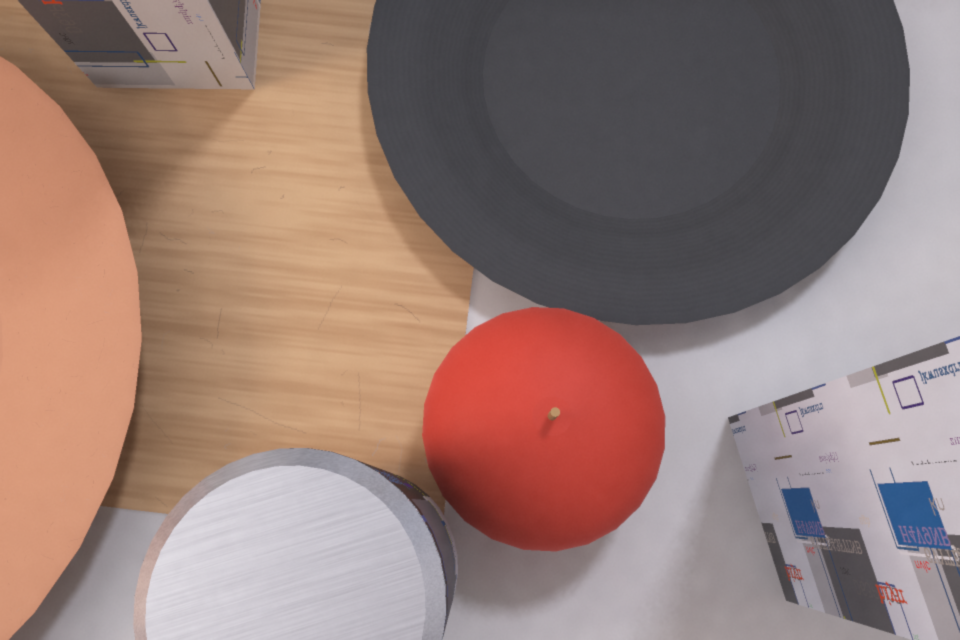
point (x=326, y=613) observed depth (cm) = 18.0
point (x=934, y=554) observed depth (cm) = 19.0
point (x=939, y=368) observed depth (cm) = 17.0
